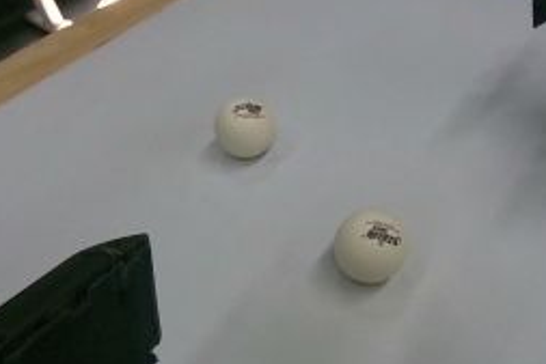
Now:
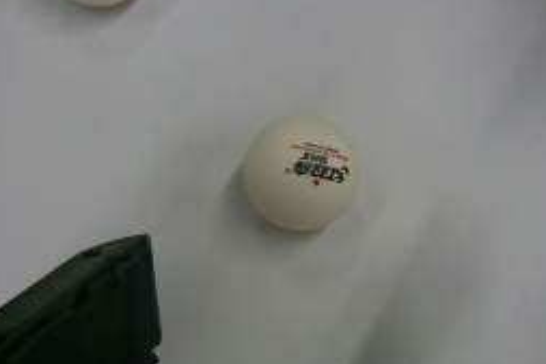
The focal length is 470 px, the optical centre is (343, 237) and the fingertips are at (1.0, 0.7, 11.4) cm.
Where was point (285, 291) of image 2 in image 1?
[357, 325]
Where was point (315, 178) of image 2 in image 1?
[379, 241]
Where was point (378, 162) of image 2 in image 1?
[421, 245]
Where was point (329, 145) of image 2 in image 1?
[388, 223]
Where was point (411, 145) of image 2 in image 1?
[443, 237]
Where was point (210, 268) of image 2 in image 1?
[306, 310]
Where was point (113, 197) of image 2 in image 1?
[245, 268]
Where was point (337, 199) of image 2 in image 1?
[394, 257]
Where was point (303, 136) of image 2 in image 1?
[372, 217]
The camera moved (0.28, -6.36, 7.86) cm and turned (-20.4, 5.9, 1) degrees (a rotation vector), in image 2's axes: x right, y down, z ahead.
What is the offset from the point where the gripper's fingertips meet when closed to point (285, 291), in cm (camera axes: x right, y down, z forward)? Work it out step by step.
Same point in image 1: (357, 325)
Lens distortion: small
With the camera's turn undone = (357, 325) rotated by (20.4, -5.9, -1) degrees = (308, 156)
Disparity in y = 156 - 291 = -135 px
Pixels from centre = 156 - 237 = -81 px
Depth = (focal length * move down - pixels from centre * move ahead) / disparity = (470 * (-6.36) - (-81) * 7.86) / (-135) = (-2989.2 - (-636.66)) / (-135) = -2352.54 / (-135) = 17.4 cm
Right of the camera = (x - centre x) * depth / focal length = (285 - 343) * 17.4 / 470 = -2.1 cm
Down from the camera = (y - centre y) * depth / focal length = (291 - 237) * 17.4 / 470 = 2.0 cm
Offset = (right, down, depth) - fingertips = (-2.1, 2.0, 17.4) - (1.0, 0.7, 11.4) = (-3.1, 1.3, 6.0) cm
Between the fingers? no
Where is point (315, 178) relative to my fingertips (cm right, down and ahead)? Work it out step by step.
Same point in image 1: (379, 241)
Lens distortion: small
With the camera's turn undone = (379, 241) rotated by (20.4, -5.9, -1) degrees = (329, 67)
Disparity in y = 67 - 178 = -111 px
Pixels from centre = 67 - 237 = -170 px
Depth = (focal length * move down - pixels from centre * move ahead) / disparity = (470 * (-6.36) - (-170) * 7.86) / (-111) = (-2989.2 - (-1336.2)) / (-111) = -1653 / (-111) = 14.9 cm
Right of the camera = (x - centre x) * depth / focal length = (315 - 343) * 14.9 / 470 = -0.9 cm
Down from the camera = (y - centre y) * depth / focal length = (178 - 237) * 14.9 / 470 = -1.9 cm
Offset = (right, down, depth) - fingertips = (-0.9, -1.9, 14.9) - (1.0, 0.7, 11.4) = (-1.9, -2.6, 3.5) cm
Between the fingers? no
